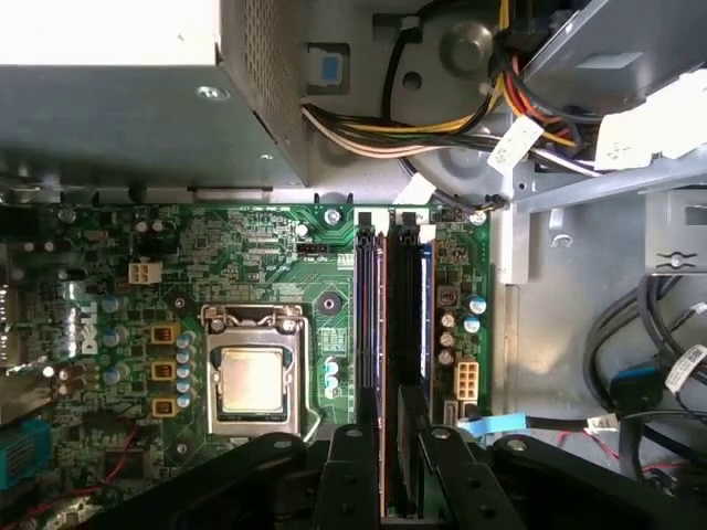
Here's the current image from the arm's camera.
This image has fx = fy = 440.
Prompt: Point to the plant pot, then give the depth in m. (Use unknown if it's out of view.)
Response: unknown

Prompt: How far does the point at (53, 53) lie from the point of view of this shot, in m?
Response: The camera is 0.074 metres from the point at (53, 53).

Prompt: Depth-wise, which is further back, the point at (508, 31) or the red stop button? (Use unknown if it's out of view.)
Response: unknown

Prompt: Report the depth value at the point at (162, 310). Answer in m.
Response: That's 0.218 metres.

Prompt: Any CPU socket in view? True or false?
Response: true

